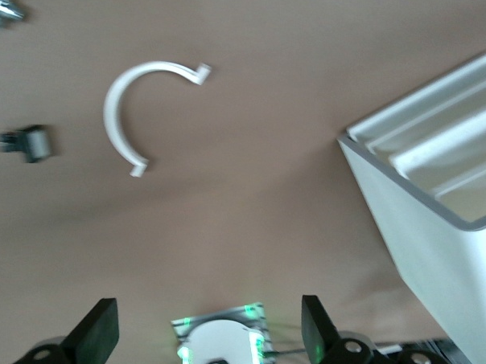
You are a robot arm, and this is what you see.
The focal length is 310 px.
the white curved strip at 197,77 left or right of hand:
left
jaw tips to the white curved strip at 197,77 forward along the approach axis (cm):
28.5
